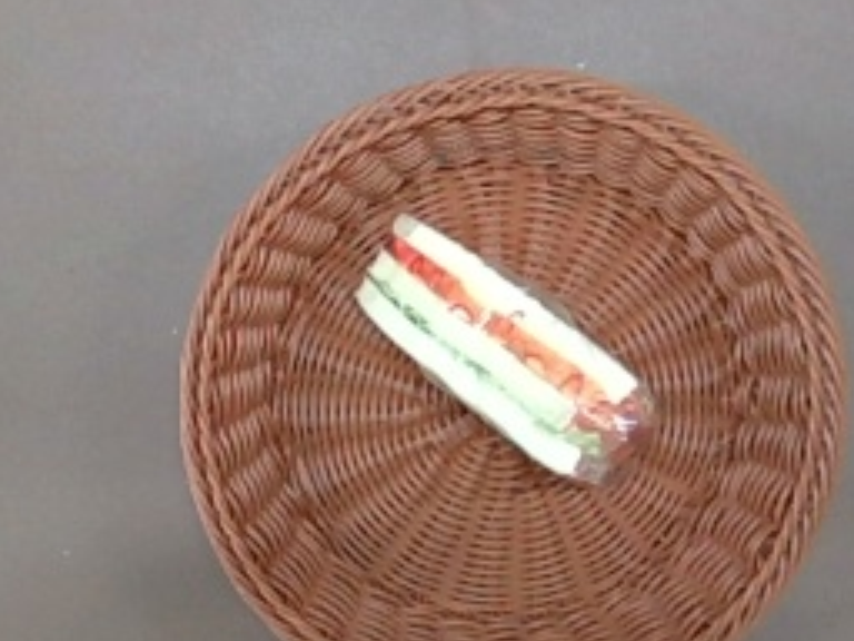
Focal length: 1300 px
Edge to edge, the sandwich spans 2.0 inches.
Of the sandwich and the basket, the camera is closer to the sandwich.
